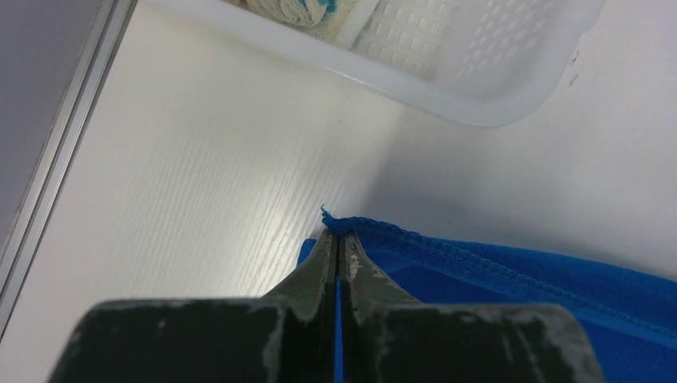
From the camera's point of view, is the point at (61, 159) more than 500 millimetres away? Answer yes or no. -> no
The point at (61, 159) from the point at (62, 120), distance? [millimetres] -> approx. 32 millimetres
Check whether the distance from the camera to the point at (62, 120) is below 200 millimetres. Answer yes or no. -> no
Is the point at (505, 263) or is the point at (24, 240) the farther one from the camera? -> the point at (24, 240)
